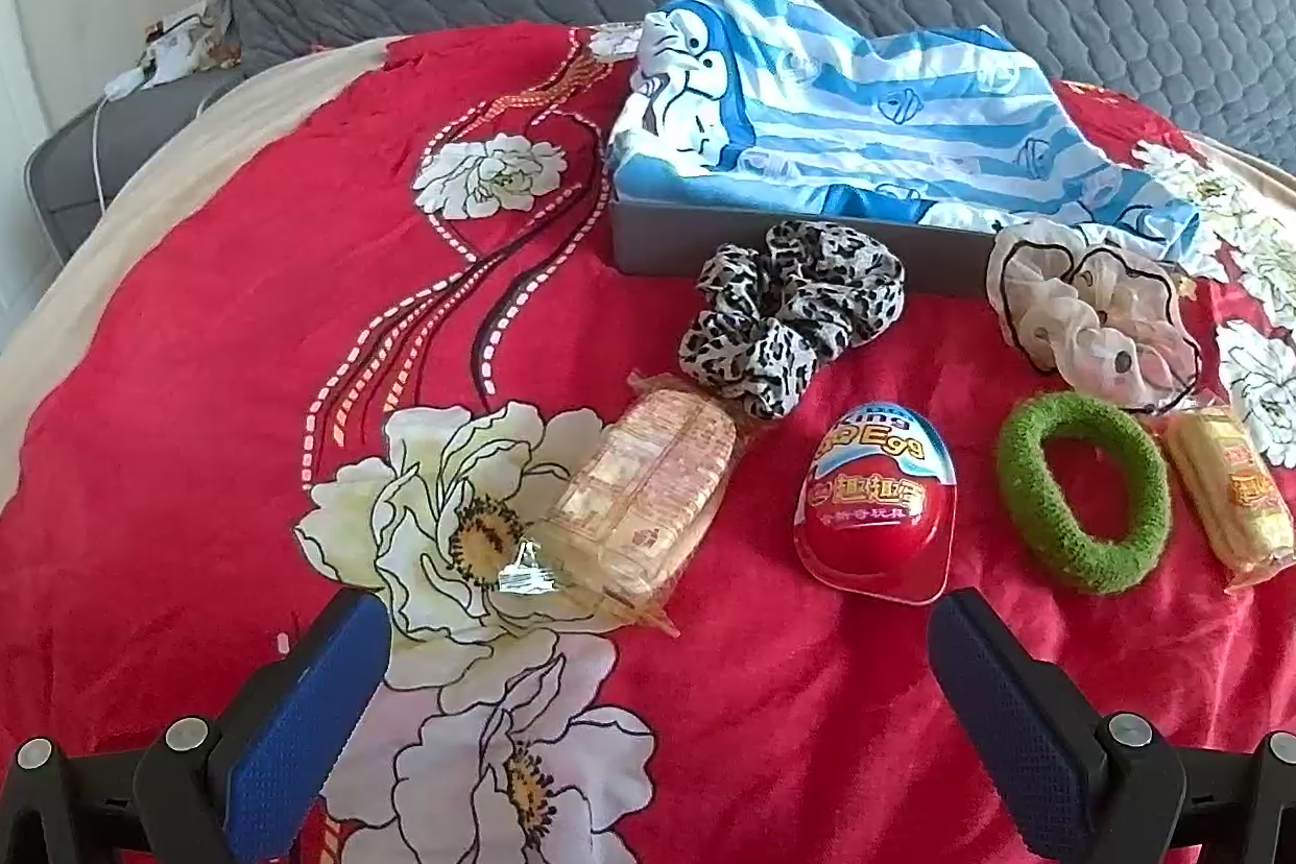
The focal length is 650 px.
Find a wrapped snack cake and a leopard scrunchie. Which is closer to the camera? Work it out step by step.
Wrapped snack cake: pixel (643, 500), depth ≈ 18.8 cm
Leopard scrunchie: pixel (789, 308), depth ≈ 23.8 cm
Depths: 18.8 < 23.8
Closer to the camera: wrapped snack cake
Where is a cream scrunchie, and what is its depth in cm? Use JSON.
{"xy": [1092, 311], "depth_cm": 21.4}
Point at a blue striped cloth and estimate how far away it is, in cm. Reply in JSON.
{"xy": [871, 119], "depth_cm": 42.1}
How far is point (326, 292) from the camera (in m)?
0.27
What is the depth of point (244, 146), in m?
0.38
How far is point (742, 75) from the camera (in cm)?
40.8
